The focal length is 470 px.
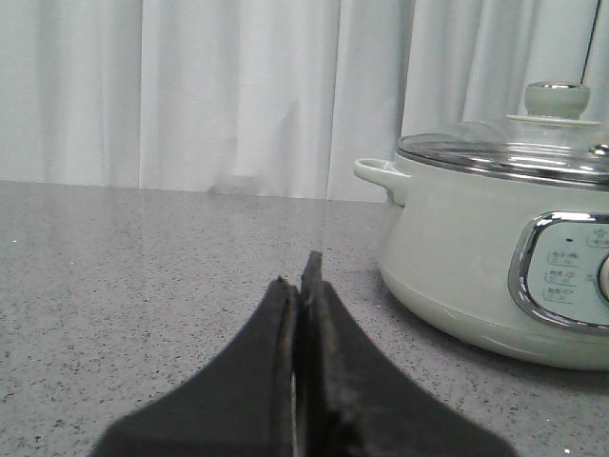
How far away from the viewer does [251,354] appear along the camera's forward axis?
76 mm

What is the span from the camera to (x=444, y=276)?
32.9cm

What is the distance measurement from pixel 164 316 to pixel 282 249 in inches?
7.57

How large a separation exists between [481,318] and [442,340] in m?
0.050

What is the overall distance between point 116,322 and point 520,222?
293mm

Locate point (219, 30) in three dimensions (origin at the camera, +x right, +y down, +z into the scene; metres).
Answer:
(-0.133, -0.272, 0.724)

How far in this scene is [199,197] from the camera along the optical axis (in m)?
0.763

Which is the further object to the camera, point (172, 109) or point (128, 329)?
point (172, 109)

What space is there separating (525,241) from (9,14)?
764mm

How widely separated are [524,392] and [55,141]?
2.436ft

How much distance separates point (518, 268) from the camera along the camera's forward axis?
0.967ft

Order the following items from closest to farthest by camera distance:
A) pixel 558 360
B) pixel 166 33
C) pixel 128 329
pixel 558 360, pixel 128 329, pixel 166 33

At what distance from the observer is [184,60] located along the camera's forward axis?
0.728 metres

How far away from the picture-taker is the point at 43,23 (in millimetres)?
700

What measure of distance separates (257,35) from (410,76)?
0.816ft

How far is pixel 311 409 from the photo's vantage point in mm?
79

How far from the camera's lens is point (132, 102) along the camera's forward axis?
0.738 m

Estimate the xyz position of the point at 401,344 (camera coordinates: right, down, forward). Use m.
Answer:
(0.070, 0.101, 0.345)

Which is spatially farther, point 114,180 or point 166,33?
point 114,180

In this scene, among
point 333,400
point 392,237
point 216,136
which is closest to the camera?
point 333,400

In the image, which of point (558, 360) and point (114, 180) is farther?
point (114, 180)

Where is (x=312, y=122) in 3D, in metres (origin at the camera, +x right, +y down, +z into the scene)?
(0.012, -0.140, 0.766)

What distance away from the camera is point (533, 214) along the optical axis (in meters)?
0.290
